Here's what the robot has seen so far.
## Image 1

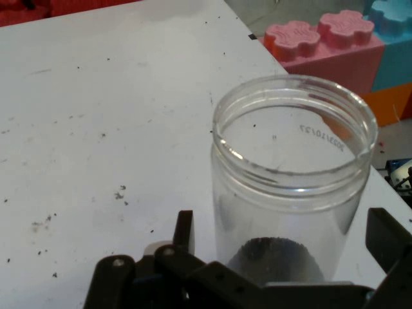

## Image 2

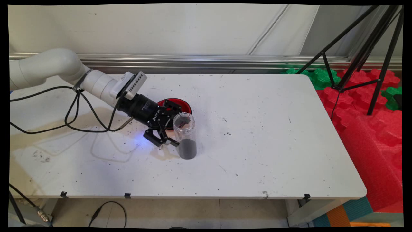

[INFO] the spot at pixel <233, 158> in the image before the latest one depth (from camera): 14 cm.
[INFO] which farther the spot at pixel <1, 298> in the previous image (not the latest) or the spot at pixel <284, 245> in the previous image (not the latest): The spot at pixel <1, 298> in the previous image (not the latest).
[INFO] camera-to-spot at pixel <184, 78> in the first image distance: 50 cm.
